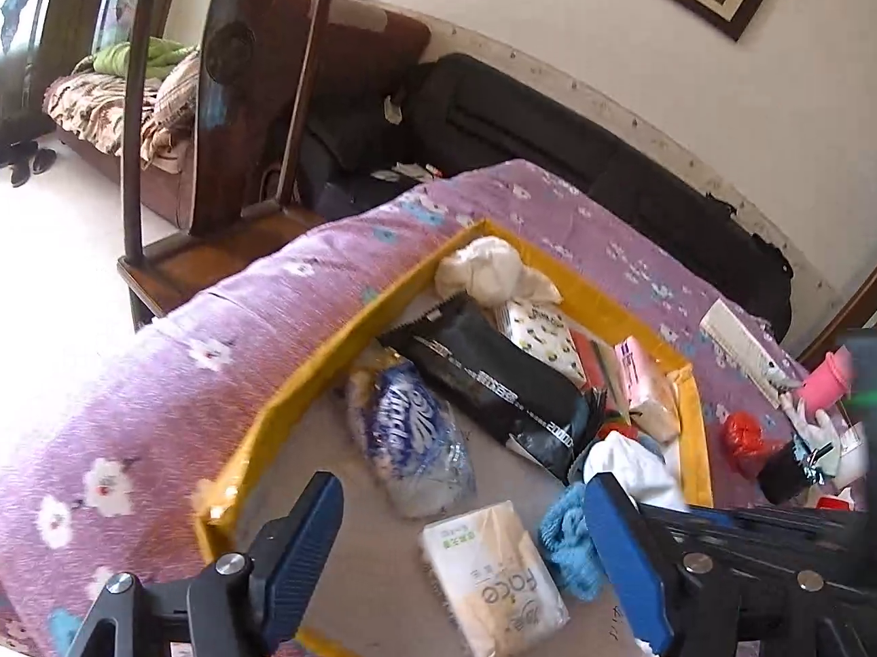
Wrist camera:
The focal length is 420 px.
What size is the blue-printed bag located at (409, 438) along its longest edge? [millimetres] approximately 69 millimetres
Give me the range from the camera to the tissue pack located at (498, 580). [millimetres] approximately 155 millimetres
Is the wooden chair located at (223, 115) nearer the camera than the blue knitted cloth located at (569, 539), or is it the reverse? the blue knitted cloth
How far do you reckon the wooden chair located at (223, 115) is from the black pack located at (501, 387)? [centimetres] approximately 65.7 centimetres
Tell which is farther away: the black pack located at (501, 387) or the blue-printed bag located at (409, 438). the black pack
